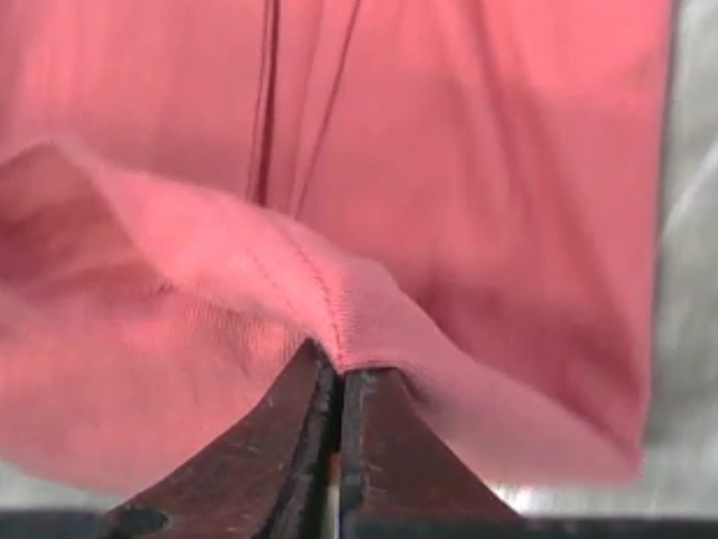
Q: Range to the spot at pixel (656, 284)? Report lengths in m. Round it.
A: 0.26 m.
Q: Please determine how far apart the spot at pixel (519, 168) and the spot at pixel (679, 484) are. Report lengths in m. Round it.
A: 0.10 m.
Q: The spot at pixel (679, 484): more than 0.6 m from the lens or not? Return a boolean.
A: False
